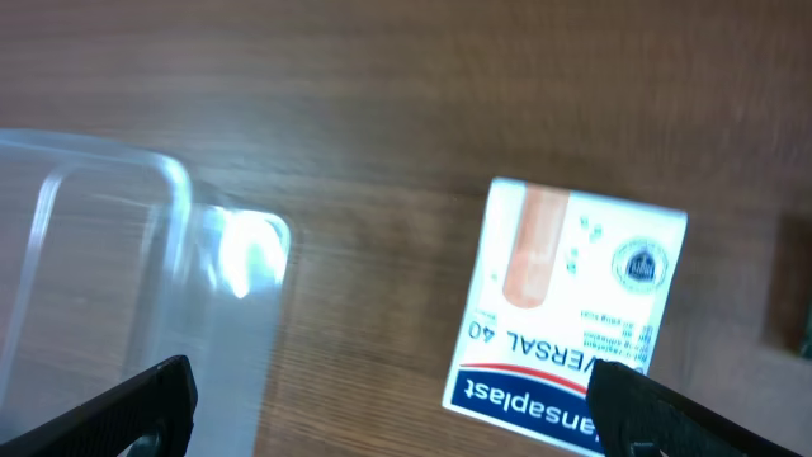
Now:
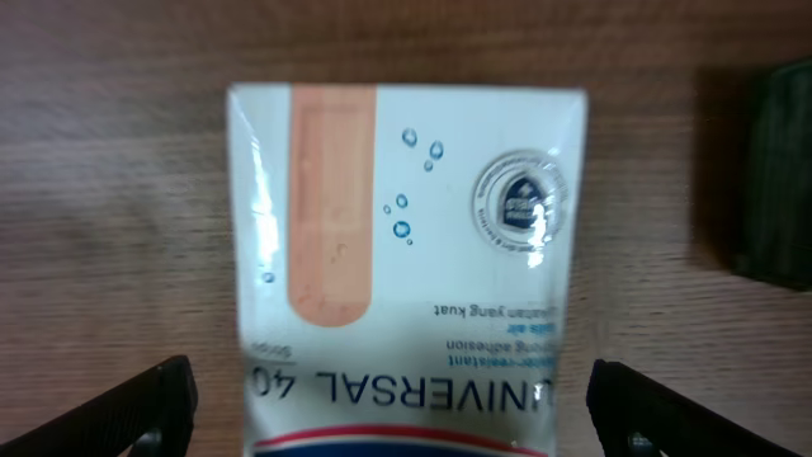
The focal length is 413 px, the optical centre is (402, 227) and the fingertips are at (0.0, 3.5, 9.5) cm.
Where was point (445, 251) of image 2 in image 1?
[593, 282]
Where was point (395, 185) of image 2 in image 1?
[572, 243]
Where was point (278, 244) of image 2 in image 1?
[503, 261]
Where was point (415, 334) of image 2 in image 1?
[567, 322]
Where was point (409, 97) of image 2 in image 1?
[587, 200]
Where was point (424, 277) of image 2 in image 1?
[578, 293]
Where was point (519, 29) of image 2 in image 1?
[655, 170]
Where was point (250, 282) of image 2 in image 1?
[482, 277]
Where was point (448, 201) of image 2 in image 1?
[599, 256]
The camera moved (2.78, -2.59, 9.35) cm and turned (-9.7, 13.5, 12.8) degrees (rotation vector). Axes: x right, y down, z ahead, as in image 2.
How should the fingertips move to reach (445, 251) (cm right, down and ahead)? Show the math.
Match in image 1: (593, 282)
Lens distortion: small
Corrected for the turn = (593, 282) rotated by (9.7, -13.5, -12.8) degrees = (484, 181)
Parallax in y = 181 - 251 = -70 px
Pixels from centre = 181 - 227 = -46 px
Depth = (focal length · move down - pixels from centre · move ahead) / parallax = (413 · (-2.59) - (-46) · 9.35) / (-70) = (-1069.67 - (-430.1)) / (-70) = -639.57 / (-70) = 9.1 cm
Right of the camera = (x - centre x) · depth / focal length = (445 - 402) · 9.1 / 413 = 0.9 cm
Down from the camera = (y - centre y) · depth / focal length = (251 - 227) · 9.1 / 413 = 0.5 cm
From the fingertips = (right, down, depth) - fingertips = (0.9, 0.5, 9.1) - (0.0, 3.5, 9.5) = (0.9, -3.0, -0.4) cm
Is that point where the fingertips would close? no
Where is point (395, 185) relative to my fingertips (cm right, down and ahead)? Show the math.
Match in image 1: (572, 243)
Lens distortion: small
Corrected for the turn = (572, 243) rotated by (9.7, -13.5, -12.8) degrees = (460, 148)
Parallax in x = 460 - 395 = 65 px
Pixels from centre = 460 - 402 = 58 px
Depth = (focal length · move right - pixels from centre · move ahead) / parallax = (413 · 2.78 - 58 · 9.35) / 65 = (1148.14 - 542.3) / 65 = 605.84 / 65 = 9.3 cm
Right of the camera = (x - centre x) · depth / focal length = (395 - 402) · 9.3 / 413 = -0.2 cm
Down from the camera = (y - centre y) · depth / focal length = (185 - 227) · 9.3 / 413 = -0.9 cm
From the fingertips = (right, down, depth) - fingertips = (-0.2, -0.9, 9.3) - (0.0, 3.5, 9.5) = (-0.2, -4.4, -0.2) cm
Is that point where the fingertips would close? no
